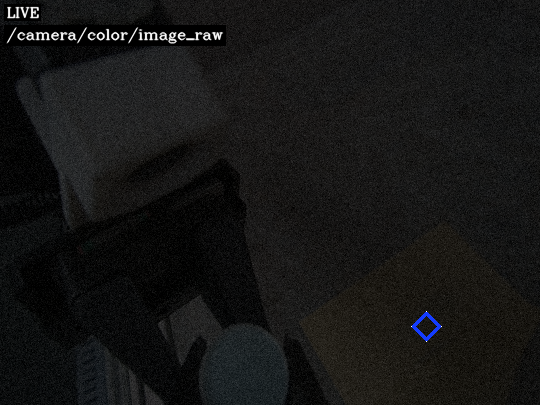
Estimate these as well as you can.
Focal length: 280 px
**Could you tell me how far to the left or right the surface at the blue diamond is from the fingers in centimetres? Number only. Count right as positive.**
20.1

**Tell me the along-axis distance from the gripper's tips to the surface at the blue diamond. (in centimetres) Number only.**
15.5

